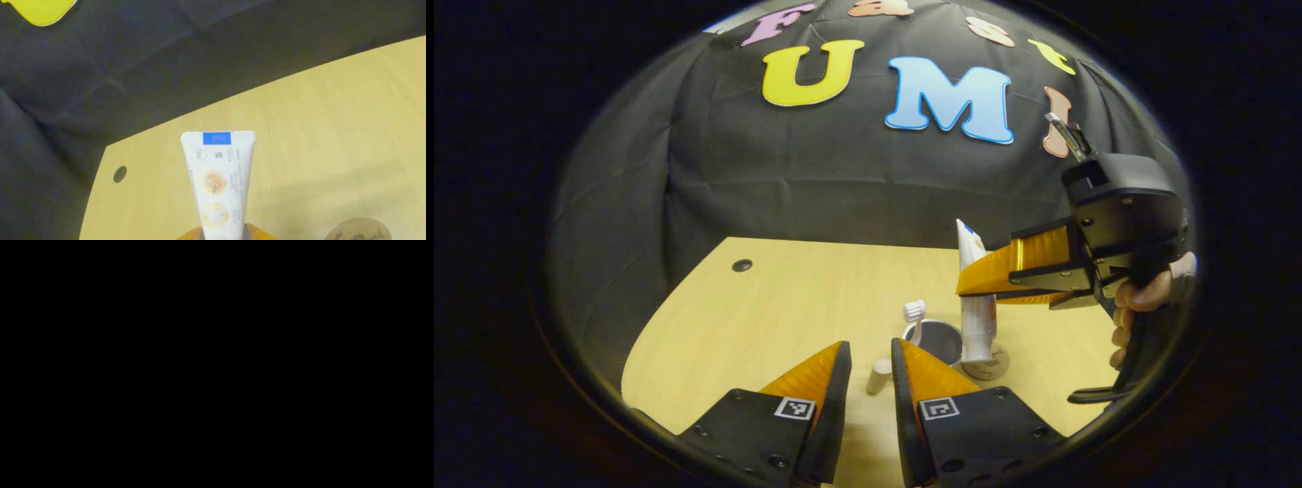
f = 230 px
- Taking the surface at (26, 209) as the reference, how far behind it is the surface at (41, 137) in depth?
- 21.9 centimetres
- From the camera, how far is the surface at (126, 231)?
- 36.1 centimetres
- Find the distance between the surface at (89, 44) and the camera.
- 52.4 centimetres
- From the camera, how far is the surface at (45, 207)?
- 49.8 centimetres
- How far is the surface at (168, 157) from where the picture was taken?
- 46.7 centimetres
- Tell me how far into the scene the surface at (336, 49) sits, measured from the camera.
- 44.3 centimetres
